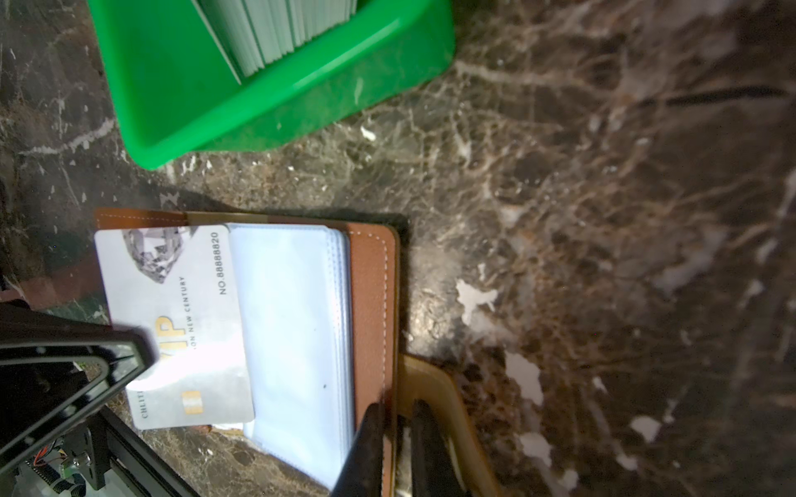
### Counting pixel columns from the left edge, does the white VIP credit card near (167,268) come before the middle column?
yes

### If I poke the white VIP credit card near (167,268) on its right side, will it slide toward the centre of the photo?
no

